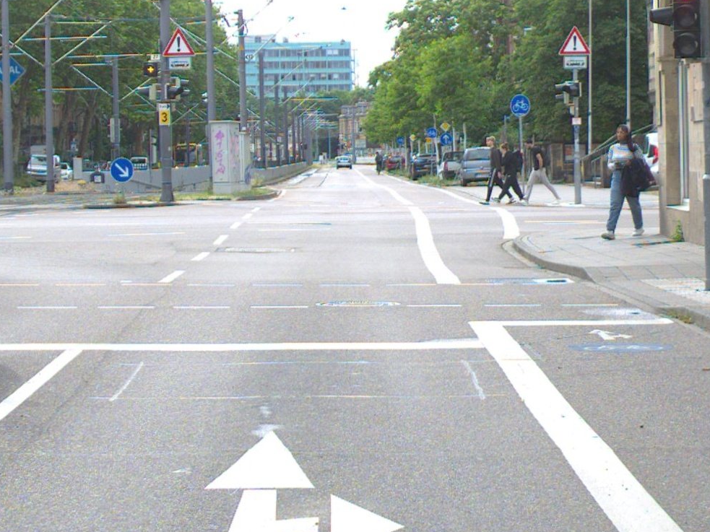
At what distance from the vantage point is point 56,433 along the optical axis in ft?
42.6

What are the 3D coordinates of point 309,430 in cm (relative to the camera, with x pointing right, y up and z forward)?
(-24, -86, 1305)

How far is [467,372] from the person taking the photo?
1596 centimetres

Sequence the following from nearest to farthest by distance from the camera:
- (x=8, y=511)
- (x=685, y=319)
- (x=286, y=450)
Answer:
(x=8, y=511) → (x=286, y=450) → (x=685, y=319)

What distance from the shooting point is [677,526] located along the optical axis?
989cm

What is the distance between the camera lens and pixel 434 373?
16055mm

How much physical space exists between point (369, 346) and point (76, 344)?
216 centimetres

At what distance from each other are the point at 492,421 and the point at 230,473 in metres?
2.37

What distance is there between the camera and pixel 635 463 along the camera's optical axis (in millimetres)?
11695

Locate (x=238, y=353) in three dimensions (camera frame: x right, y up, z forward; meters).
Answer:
(-0.83, -0.61, 17.55)

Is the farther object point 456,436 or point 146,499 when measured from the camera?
point 456,436

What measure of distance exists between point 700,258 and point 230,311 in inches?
340

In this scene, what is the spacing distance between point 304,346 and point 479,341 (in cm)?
128

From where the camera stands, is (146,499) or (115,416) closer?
(146,499)

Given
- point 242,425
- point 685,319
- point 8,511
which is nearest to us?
point 8,511

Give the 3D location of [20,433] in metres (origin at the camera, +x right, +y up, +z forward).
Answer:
(-1.75, -0.87, 12.96)

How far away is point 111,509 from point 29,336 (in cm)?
866

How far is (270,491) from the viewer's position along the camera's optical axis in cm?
1092

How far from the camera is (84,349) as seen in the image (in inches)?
691

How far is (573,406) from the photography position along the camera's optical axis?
46.3 ft

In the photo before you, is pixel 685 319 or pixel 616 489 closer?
pixel 616 489

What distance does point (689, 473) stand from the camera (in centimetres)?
1141

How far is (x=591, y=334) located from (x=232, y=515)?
29.2 feet
